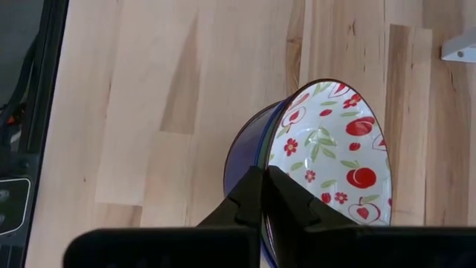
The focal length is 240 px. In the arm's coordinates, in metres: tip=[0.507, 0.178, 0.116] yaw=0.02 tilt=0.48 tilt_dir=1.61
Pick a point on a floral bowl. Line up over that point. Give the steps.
Floral bowl: pixel (332, 161)
Where the gripper would land: (254, 170)
Offset right in the image ≈ 0.043 m
Offset up in the image ≈ 0.007 m
Image right, in the arm's axes = (cos(yaw), sin(yaw)) = (cos(0.02), sin(0.02)) = (1.000, 0.020)
Image up, in the arm's axes = (-sin(yaw), cos(yaw)) = (-0.020, 1.000)
Move = offset right * image right + offset up * image up = 0.043 * (1.000, 0.020) + 0.007 * (-0.020, 1.000) = (0.043, 0.008) m
Goal = tip + move = (0.507, 0.178) + (0.043, 0.008) = (0.550, 0.186) m
Length of the move = sqrt(0.043^2 + 0.008^2) = 0.044 m
Lined up to begin with (within 0.02 m)? 0.044 >= 0.02, so no
